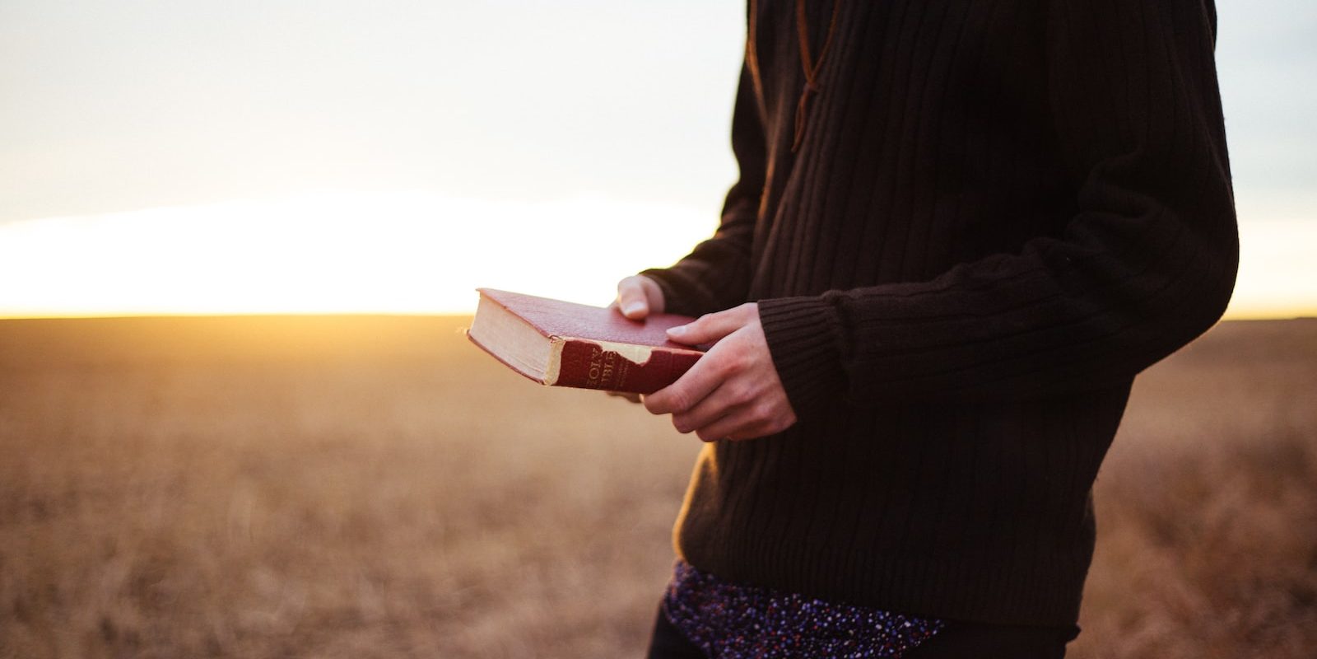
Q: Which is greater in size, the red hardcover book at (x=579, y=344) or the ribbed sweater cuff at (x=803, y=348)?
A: the red hardcover book
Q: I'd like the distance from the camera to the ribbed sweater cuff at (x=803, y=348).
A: ~938 millimetres
